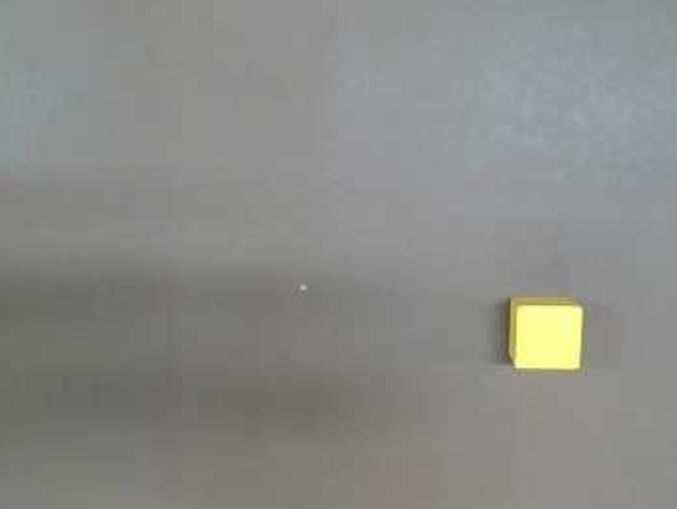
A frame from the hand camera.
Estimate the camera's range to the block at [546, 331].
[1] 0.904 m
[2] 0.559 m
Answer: 2
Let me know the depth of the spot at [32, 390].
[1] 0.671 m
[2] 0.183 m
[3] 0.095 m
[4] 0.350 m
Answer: 1
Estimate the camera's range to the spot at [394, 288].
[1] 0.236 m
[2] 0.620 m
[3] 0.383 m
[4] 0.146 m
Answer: 2
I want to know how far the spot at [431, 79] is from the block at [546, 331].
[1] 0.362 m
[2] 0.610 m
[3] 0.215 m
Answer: 3
